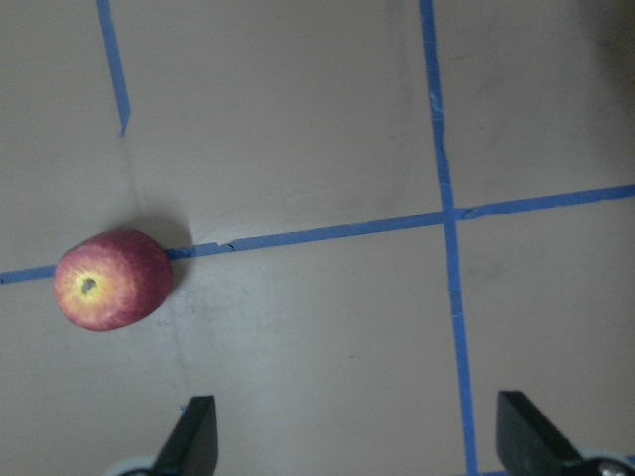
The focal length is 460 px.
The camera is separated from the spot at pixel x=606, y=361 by 39.0 centimeters.
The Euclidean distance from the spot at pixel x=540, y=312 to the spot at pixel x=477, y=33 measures 23.0 centimeters.
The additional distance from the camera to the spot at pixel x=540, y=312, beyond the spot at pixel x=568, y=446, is 27.1 centimeters.
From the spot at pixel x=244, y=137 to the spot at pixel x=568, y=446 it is 30.8 centimeters.
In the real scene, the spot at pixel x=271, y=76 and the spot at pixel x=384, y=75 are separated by 8.7 centimeters, point to point.
